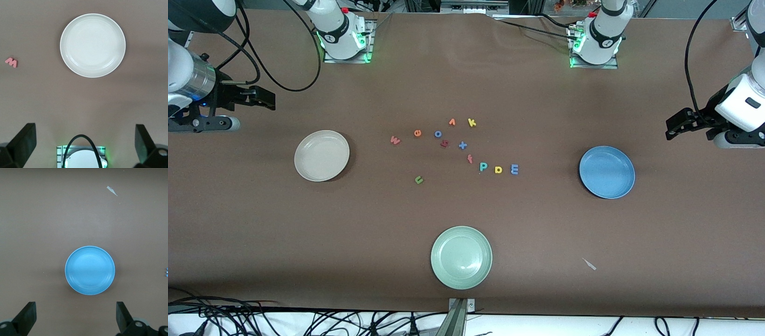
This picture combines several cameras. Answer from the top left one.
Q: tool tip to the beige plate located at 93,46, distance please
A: 15.2in
